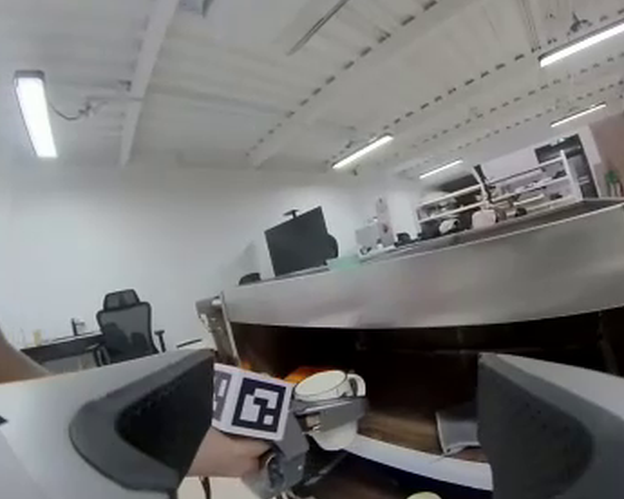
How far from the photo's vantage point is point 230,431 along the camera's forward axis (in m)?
0.249

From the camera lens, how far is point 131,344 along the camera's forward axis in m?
2.383

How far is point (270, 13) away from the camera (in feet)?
4.326

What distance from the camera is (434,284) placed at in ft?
0.841

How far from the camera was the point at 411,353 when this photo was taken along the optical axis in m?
0.763

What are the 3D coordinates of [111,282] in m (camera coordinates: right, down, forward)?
(-2.336, 0.432, 2.873)

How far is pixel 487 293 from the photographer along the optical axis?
0.218 m

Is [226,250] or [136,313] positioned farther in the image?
[226,250]

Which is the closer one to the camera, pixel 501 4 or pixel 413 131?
pixel 501 4

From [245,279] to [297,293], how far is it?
9.182ft

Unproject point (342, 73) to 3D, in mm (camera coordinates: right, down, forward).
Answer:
(299, -1868, 2532)

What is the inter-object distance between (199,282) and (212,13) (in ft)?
9.985

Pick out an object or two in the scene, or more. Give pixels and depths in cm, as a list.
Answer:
- shelf (415, 463): 34.0 cm

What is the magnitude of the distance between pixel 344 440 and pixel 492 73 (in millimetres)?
4342

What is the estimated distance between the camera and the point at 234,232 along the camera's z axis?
3927 millimetres

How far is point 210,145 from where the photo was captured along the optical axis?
355.8 centimetres

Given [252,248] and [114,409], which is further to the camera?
[252,248]

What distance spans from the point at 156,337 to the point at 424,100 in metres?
4.748
